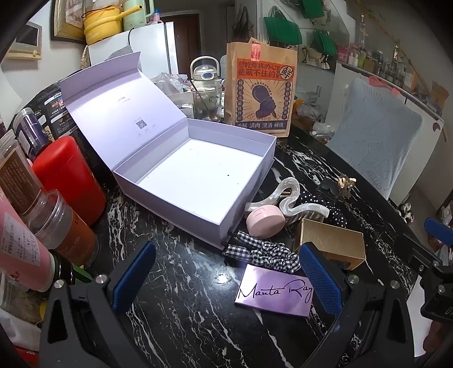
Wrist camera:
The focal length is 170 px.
For my depth test, please say which of the black marbled counter located at (175, 300) and the tall paper bag located at (262, 91) is the farther object.
1: the tall paper bag
2: the black marbled counter

1

Give your best guess for how wide the pink round case located at (265, 221) is.
1: 6.3 inches
2: 1.9 inches
3: 3.5 inches

2

Which is further into the scene, the purple card located at (275, 291) or the checked scrunchie located at (260, 252)?
1: the purple card
2: the checked scrunchie

2

Distance, the tall paper bag located at (262, 91) to the lavender box located at (198, 175)?
1: 26.4 inches
2: 9.1 inches
3: 15.5 inches

2

Range to the lavender box located at (198, 175)?
1: 12.7 inches
2: 19.2 inches

1

